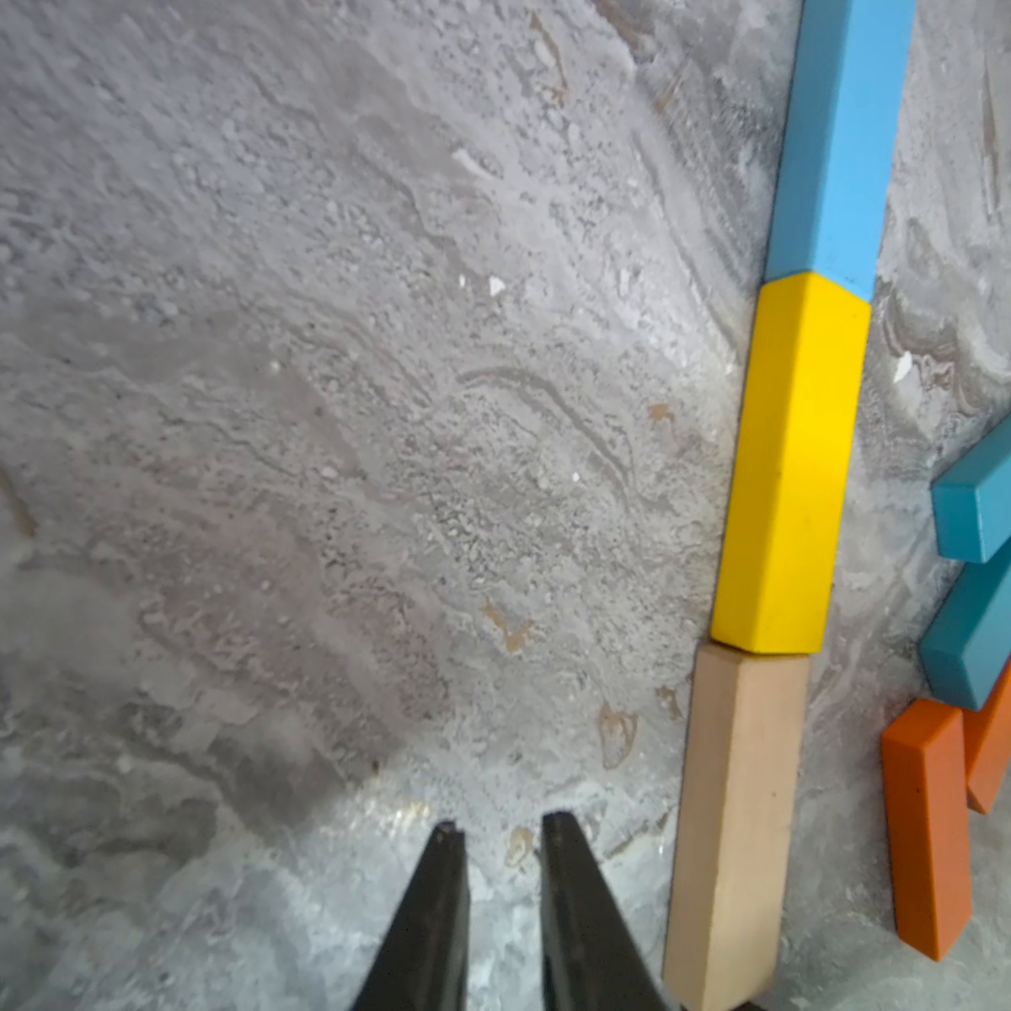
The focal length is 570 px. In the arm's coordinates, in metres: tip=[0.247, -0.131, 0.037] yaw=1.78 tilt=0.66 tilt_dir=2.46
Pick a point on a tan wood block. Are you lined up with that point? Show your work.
Tan wood block: pixel (740, 822)
Going straight down, the gripper lands at: (445, 772)
Gap right in the image ≈ 0.073 m
Gap up in the image ≈ -0.025 m
Image right, in the arm's axes = (cos(yaw), sin(yaw)) = (cos(1.78), sin(1.78)) = (-0.208, 0.978)
Image up, in the arm's axes = (-sin(yaw), cos(yaw)) = (-0.978, -0.208)
Move = gap right × image right + gap up × image up = 0.073 × (-0.208, 0.978) + (-0.025) × (-0.978, -0.208) = (0.009, 0.077) m
New position = tip + move = (0.247, -0.131) + (0.009, 0.077) = (0.256, -0.054) m
Length of the move = √(0.009² + 0.077²) = 0.078 m
Lined up (within 0.02 m)? 0.078 ≥ 0.02, so no
